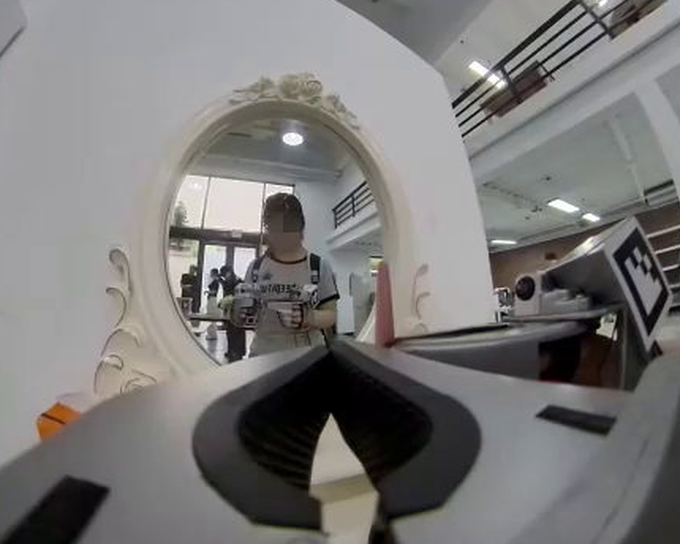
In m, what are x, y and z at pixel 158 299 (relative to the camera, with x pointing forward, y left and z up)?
(0.319, 0.282, -0.053)

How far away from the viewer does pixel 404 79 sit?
26.07 inches

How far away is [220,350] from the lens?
388 millimetres

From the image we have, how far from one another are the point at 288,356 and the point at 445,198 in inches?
27.10

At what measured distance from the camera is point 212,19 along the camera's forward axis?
361 millimetres

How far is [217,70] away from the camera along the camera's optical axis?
36.4cm

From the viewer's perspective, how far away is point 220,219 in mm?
420

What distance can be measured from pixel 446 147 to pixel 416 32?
175.0 cm

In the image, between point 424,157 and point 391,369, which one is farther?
point 424,157

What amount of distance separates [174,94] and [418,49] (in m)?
2.251

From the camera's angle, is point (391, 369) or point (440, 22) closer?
point (391, 369)

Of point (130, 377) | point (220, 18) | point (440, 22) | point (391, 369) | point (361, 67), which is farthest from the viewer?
point (440, 22)

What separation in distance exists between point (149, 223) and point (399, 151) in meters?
0.595

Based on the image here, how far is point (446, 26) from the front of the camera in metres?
1.288

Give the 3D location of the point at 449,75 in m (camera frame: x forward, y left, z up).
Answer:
(2.175, -1.409, 2.310)

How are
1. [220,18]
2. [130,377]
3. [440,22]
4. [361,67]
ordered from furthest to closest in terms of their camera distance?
[440,22]
[361,67]
[220,18]
[130,377]

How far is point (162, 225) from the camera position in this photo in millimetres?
328

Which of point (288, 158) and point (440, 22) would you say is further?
point (440, 22)

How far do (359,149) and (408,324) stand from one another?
40.4 centimetres

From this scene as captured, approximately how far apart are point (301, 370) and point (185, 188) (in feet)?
1.379

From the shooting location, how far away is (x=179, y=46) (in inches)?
12.97

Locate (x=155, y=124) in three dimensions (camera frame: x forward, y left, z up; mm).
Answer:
(317, 349, 270)

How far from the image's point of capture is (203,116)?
34.1cm
